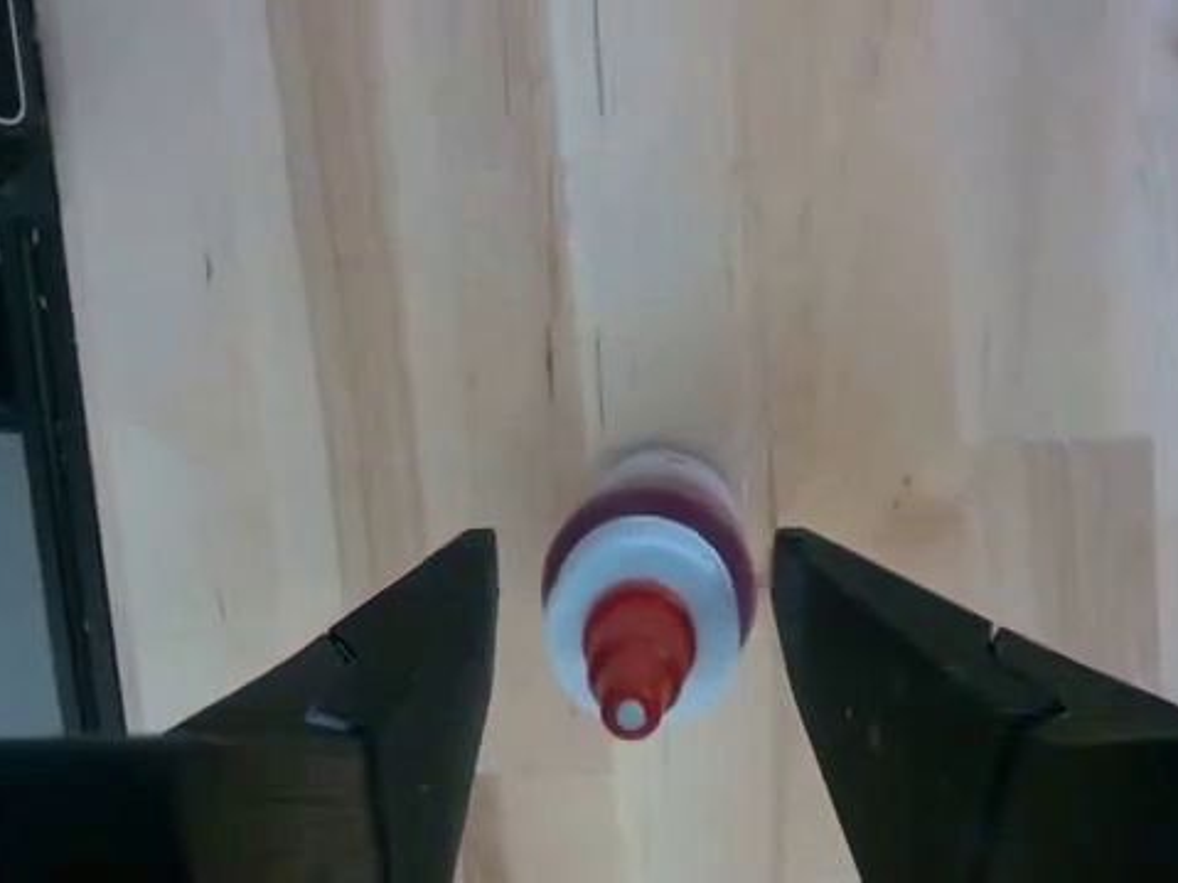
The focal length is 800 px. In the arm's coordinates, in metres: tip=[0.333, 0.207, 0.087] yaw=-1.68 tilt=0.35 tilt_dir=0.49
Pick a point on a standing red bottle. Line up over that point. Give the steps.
Standing red bottle: at (643, 589)
Where the gripper would land: (663, 551)
Gap right in the picture ≈ -0.003 m
Gap up in the picture ≈ -0.005 m
Picture right, in the arm's axes = (cos(yaw), sin(yaw)) = (cos(-1.68), sin(-1.68)) = (-0.109, -0.994)
Picture up, in the arm's axes = (-sin(yaw), cos(yaw)) = (0.994, -0.109)
Move = gap right · picture right + gap up · picture up = -0.003 · (-0.109, -0.994) + (-0.005) · (0.994, -0.109) = (-0.005, 0.004) m
Goal = tip + move = (0.333, 0.207) + (-0.005, 0.004) = (0.328, 0.211) m
Distance to move = √((-0.005)² + 0.004²) = 0.006 m
Lined up before moving (within 0.02 m)? 0.006 < 0.02, so yes
